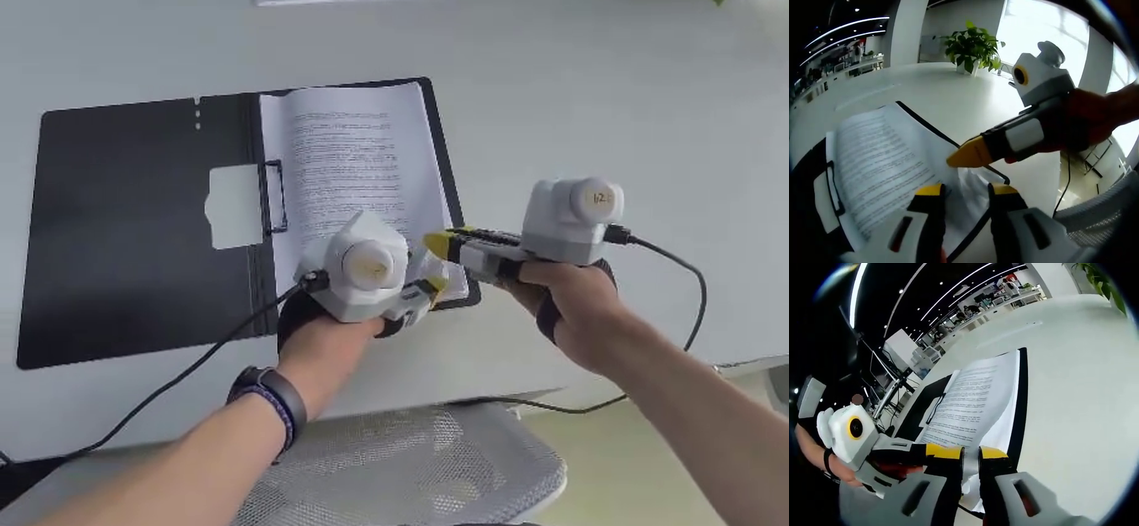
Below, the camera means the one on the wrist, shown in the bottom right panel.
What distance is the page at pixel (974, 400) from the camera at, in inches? It's 8 in away.
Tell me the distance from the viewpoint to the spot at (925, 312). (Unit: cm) I'd estimate 409 cm.
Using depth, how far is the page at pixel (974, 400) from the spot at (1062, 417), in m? Approximately 0.15 m.
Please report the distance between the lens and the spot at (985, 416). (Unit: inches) Depth: 7 in.
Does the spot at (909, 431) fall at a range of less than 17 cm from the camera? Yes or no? No.
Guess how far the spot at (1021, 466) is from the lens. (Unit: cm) Depth: 10 cm.
